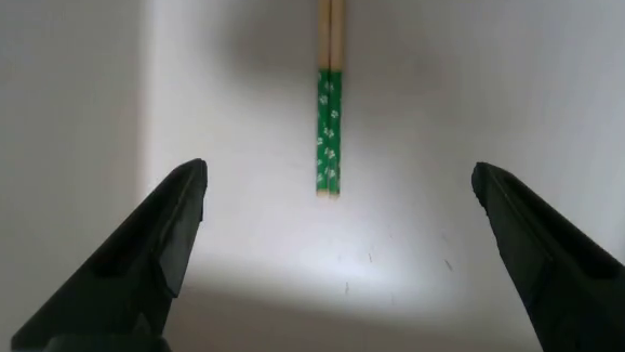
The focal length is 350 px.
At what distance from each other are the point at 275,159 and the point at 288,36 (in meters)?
0.077

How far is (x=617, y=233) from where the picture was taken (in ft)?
0.723

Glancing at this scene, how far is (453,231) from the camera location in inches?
9.09

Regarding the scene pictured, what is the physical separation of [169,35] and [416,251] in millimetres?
212

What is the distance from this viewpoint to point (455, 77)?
0.687ft

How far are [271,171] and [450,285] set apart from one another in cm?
14.4

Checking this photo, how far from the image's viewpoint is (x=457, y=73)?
209 millimetres

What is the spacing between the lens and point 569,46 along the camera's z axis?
0.198m

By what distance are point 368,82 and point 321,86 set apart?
0.093 feet

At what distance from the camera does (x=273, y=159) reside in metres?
0.234

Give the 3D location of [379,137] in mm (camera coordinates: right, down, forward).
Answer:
(42, -24, 223)

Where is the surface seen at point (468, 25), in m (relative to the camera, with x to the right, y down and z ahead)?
(0.089, -0.086, 0.200)

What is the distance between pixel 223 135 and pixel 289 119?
46 millimetres

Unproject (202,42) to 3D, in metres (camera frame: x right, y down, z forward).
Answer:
(-0.068, -0.082, 0.218)

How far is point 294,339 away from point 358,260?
8.0 centimetres

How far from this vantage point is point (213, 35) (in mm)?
216

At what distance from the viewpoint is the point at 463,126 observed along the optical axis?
21.7 centimetres

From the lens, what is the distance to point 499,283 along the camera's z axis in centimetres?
23.3
